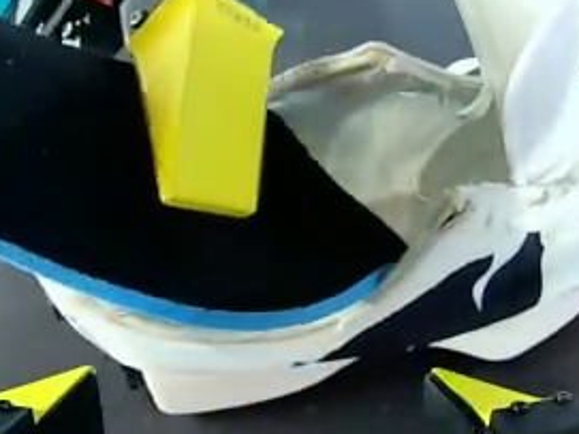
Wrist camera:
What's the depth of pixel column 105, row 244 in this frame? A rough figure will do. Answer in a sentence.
From the viewpoint of this photo, pixel column 105, row 244 is 7 cm away.
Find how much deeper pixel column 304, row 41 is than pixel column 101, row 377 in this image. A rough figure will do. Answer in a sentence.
Along the viewing axis, pixel column 304, row 41 lies beyond pixel column 101, row 377 by 9 cm.
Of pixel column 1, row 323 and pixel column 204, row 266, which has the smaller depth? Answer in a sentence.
Between pixel column 1, row 323 and pixel column 204, row 266, the one that comes first in depth is pixel column 204, row 266.
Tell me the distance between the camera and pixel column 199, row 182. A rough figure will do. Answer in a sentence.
The camera is separated from pixel column 199, row 182 by 8 cm.
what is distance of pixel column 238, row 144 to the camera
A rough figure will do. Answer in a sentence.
The estimated depth of pixel column 238, row 144 from the camera is 8 cm.
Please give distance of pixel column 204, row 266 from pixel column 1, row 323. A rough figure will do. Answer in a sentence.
The distance from pixel column 204, row 266 to pixel column 1, row 323 is 21 cm.
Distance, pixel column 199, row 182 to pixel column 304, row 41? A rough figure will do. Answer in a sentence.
Pixel column 304, row 41 lies at a distance from pixel column 199, row 182 of about 25 cm.
